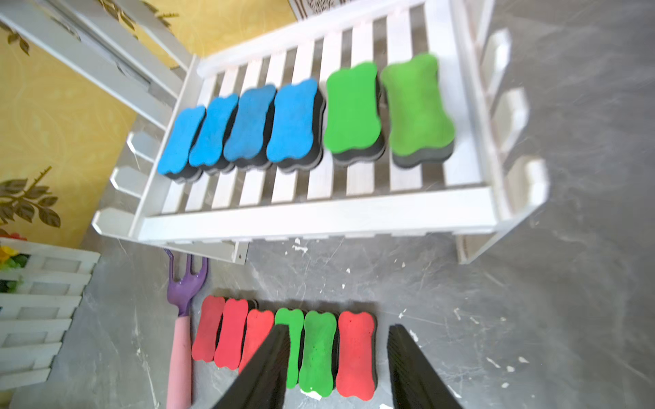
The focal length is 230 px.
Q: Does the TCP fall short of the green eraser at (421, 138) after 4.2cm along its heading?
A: yep
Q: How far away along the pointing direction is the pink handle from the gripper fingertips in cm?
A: 9.9cm
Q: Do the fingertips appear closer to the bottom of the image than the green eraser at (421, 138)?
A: yep
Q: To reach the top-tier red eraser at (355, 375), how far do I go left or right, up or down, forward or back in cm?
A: 2.0cm to the right, 15.1cm down and 7.0cm forward
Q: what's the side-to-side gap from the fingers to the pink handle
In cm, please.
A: 19.0cm to the left
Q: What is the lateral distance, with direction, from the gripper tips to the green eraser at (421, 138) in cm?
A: 5.1cm to the right
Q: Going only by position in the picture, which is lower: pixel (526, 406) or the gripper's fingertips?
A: pixel (526, 406)
